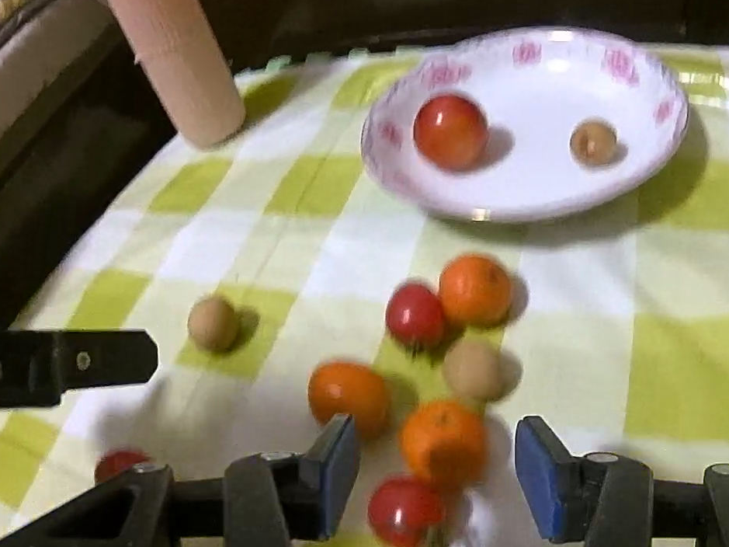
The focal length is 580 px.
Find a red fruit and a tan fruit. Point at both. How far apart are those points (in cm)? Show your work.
Red fruit: pixel (449, 130), depth ≈ 30.2 cm
Tan fruit: pixel (473, 368), depth ≈ 22.7 cm
Offset across the image ≈ 11.7 cm
Depth offset = 30.2 − 22.7 = 7.5 cm
Total distance = √(offset across the image² + depth offset²) = √(11.7² + 7.5²) = 13.9 cm
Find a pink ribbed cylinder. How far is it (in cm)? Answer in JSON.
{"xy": [169, 36], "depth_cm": 35.0}
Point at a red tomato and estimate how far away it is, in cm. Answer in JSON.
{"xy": [404, 511], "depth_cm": 19.3}
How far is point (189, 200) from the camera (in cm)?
38.6
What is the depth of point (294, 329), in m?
0.287
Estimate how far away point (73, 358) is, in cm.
14.9
